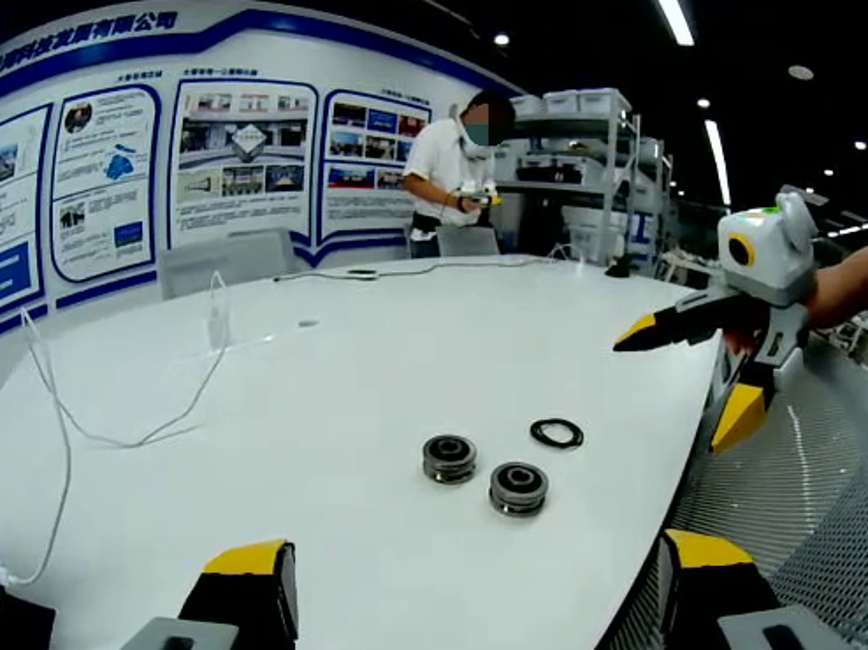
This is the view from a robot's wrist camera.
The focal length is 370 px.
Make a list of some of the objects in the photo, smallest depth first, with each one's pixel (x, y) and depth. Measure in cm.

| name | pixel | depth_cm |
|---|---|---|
| metal bearing | [517, 489] | 24.5 |
| metal bearing | [447, 459] | 27.2 |
| grey mesh chair | [188, 269] | 82.7 |
| grey mesh chair | [452, 241] | 172.0 |
| white plastic bin | [601, 102] | 200.1 |
| white plastic bin | [566, 102] | 217.5 |
| metal shelf rack | [621, 130] | 219.3 |
| white plastic bin | [526, 106] | 236.0 |
| white plastic bin | [593, 173] | 236.5 |
| white plastic bin | [508, 157] | 260.8 |
| white plastic bin | [584, 223] | 285.7 |

